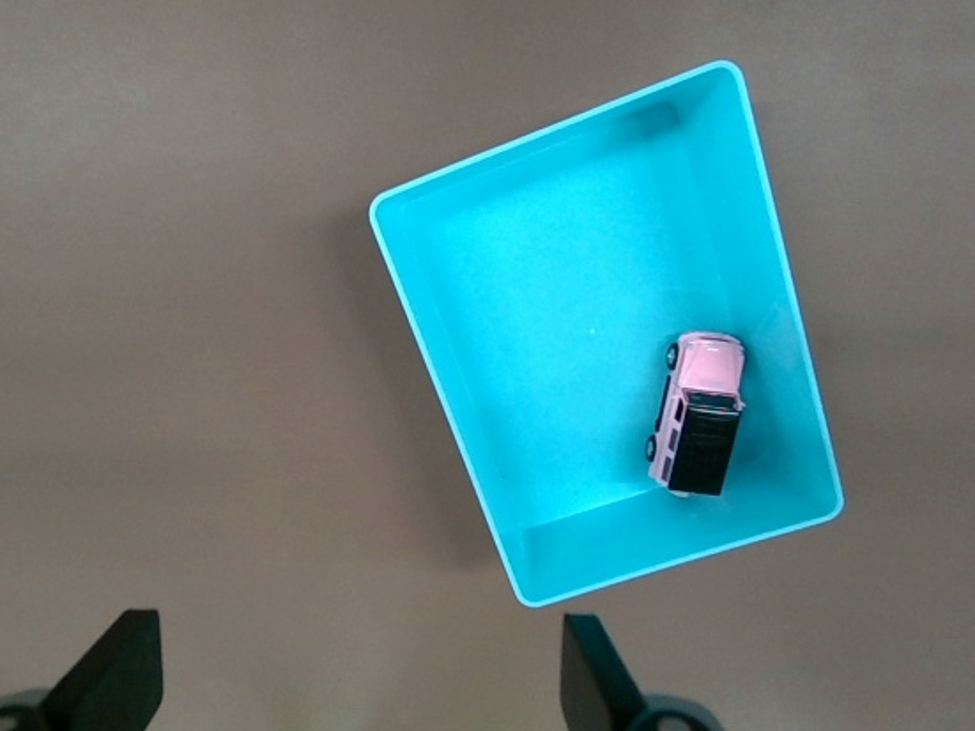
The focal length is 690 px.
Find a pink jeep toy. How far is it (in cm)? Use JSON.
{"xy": [689, 443], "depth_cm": 51.8}
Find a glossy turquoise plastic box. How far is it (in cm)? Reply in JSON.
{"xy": [552, 257], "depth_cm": 54.0}
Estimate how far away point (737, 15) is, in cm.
48.9
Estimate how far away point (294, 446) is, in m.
0.598
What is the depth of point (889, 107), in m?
0.500
